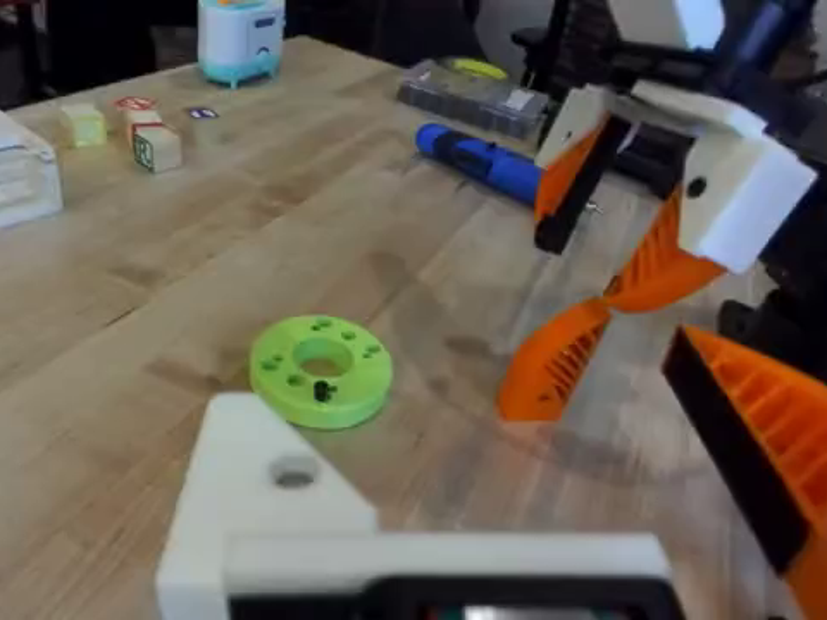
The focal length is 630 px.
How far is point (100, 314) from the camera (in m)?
0.412
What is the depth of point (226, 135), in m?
0.676
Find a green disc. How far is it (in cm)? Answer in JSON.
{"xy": [319, 360], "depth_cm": 40.8}
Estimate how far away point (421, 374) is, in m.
0.423
